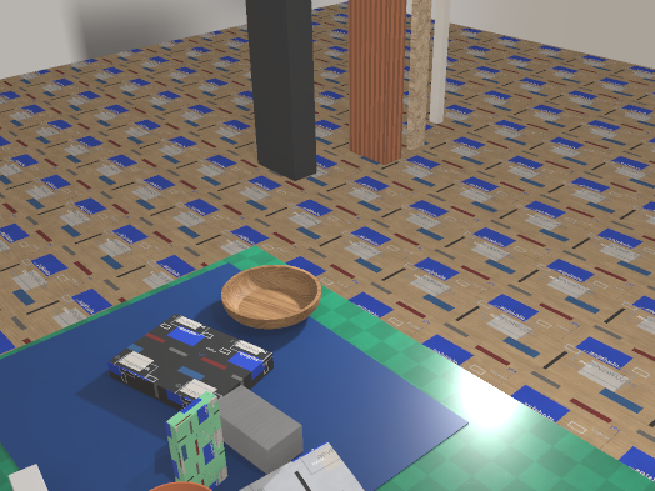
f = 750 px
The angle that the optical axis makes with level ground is 30 deg.
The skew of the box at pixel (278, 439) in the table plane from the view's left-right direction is 44 deg.
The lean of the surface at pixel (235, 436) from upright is 1 deg.
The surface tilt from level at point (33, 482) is 0 deg.
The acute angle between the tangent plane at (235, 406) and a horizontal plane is 0 deg.
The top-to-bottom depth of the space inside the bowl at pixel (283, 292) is 1 inch.
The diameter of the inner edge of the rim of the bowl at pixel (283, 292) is 5 inches.
